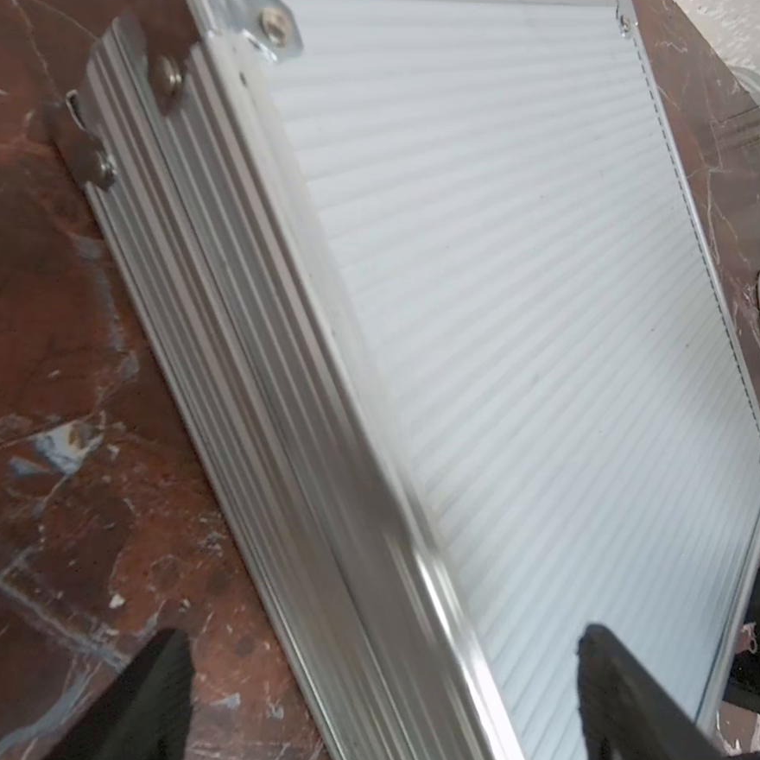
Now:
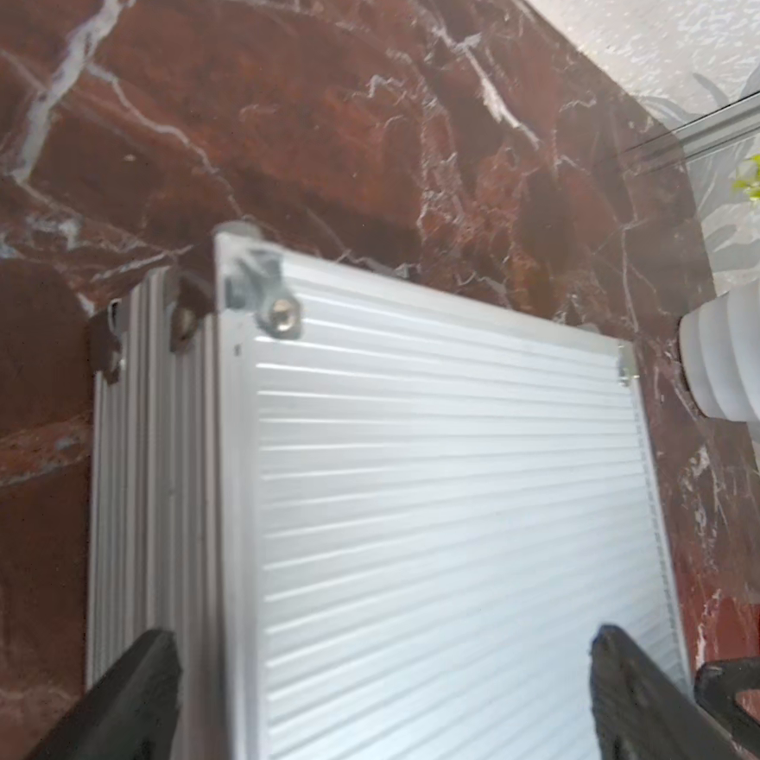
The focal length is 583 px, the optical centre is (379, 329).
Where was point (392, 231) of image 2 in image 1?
hidden
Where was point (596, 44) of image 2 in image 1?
[688, 3]
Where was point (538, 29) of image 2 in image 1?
out of view
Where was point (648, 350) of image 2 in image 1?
[728, 285]
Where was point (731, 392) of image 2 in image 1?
out of view
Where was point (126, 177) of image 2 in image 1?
out of view
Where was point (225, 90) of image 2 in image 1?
out of view
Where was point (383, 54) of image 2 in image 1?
out of view
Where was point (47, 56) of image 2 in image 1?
out of view
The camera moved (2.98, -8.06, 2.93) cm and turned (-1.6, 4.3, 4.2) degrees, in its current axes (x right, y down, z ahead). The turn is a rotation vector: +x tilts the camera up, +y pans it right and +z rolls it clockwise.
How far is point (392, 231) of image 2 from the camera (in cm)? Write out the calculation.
Match in image 1: hidden, so can't triangulate
Estimated depth ~ 25.5 cm
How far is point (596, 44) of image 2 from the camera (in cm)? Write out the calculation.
Match in image 1: (688, 3)
Lens distortion: small, but non-square pixels can throw off triangulation
Estimated depth ~ 54.7 cm
